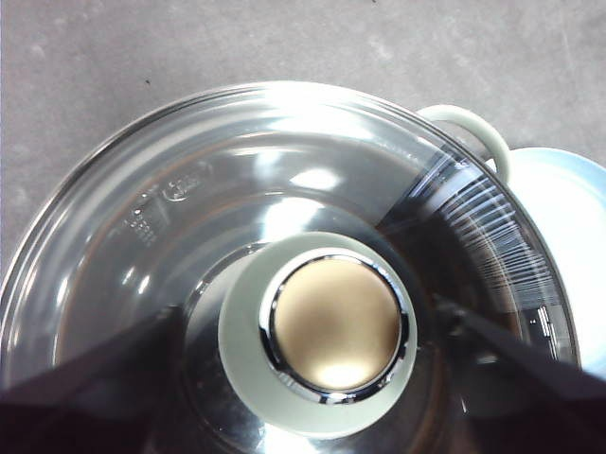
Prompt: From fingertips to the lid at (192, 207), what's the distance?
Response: Around 0.114 m

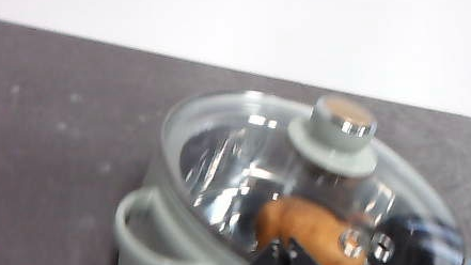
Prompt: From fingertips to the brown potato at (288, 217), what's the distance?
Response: Around 0.249 m

